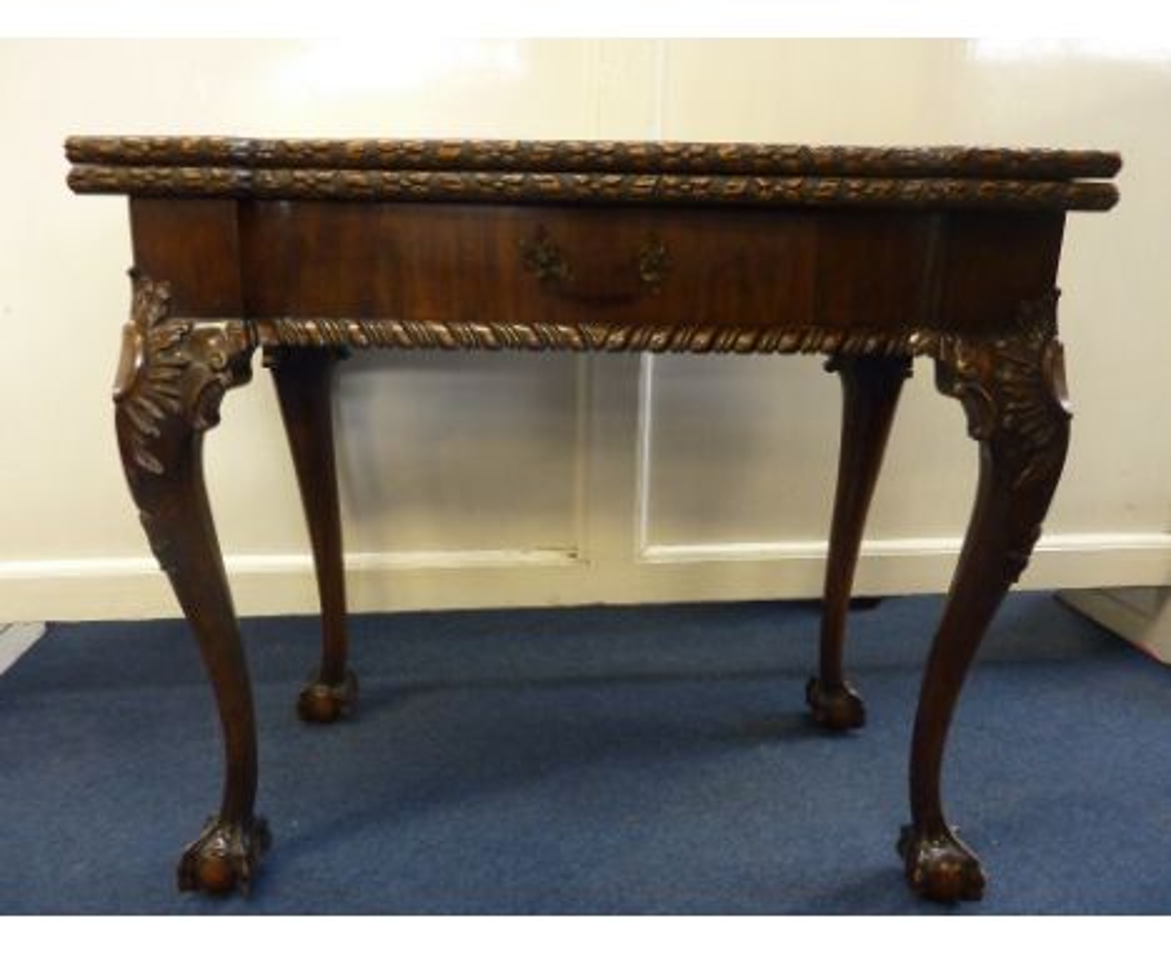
Grasp planning: width of the mahogany card table near 601,296 in cm? Answer: about 78.2 cm
What's the actual width across the ball and claw foot near 223,857 in cm? Answer: about 7.7 cm
How long is the fold-over table top near 591,173, measured along its longest visible side in cm? Answer: about 83.5 cm
Measure the front leg near 191,546 for me, longest side. [cm] Answer: about 52.9 cm
Straight-line distance, the mahogany card table near 601,296 to the ball and claw foot near 223,857 in cm? Answer: about 65.2 cm
